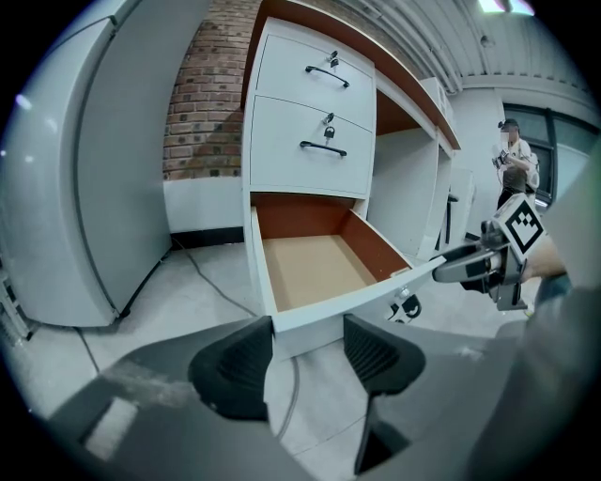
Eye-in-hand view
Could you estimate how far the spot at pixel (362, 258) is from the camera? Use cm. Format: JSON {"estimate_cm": 37.2}
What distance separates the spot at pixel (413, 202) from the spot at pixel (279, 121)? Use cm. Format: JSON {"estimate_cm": 77.8}
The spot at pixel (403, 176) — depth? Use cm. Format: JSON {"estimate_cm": 67.3}
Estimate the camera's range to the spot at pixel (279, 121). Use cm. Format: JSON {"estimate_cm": 21.3}
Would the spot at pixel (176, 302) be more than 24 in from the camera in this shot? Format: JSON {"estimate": false}
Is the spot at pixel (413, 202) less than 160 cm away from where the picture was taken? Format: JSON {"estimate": true}
